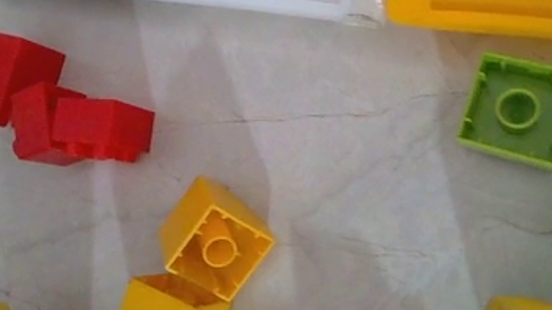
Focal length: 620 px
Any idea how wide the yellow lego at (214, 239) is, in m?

~0.040 m

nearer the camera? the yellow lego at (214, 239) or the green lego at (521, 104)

The green lego

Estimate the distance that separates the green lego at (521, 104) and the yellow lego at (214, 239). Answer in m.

~0.120 m

